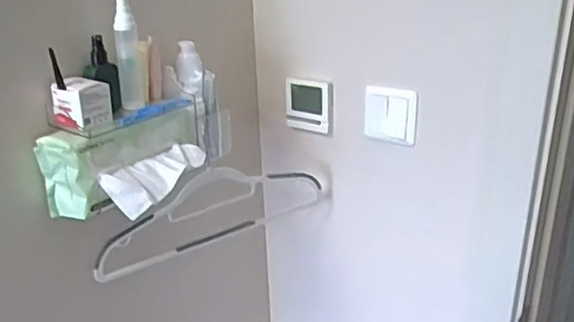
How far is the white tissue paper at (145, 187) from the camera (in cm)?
81.9
